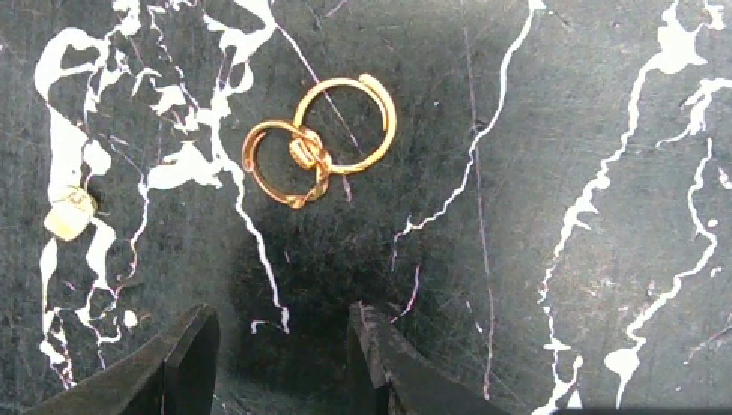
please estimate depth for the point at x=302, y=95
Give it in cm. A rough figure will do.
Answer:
~15 cm.
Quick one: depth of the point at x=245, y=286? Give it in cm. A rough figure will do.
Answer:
~16 cm.
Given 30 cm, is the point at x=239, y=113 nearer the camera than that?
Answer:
Yes.
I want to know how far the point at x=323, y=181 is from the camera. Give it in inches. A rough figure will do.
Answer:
~6 in.
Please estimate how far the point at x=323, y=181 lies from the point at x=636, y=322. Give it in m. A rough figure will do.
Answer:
~0.08 m.
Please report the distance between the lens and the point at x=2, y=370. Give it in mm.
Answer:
~179 mm.
